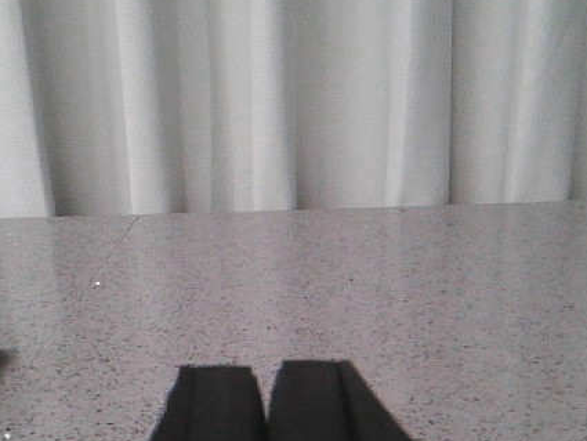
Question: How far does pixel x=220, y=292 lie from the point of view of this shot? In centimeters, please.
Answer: 49.6 cm.

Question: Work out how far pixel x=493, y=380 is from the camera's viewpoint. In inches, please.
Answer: 14.9 in.

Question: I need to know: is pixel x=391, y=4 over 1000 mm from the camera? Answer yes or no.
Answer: No.

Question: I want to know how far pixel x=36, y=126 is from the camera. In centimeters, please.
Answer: 68.3 cm.

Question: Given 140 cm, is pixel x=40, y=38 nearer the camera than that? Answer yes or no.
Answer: Yes.

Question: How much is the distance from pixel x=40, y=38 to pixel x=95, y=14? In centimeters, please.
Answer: 6.1 cm.

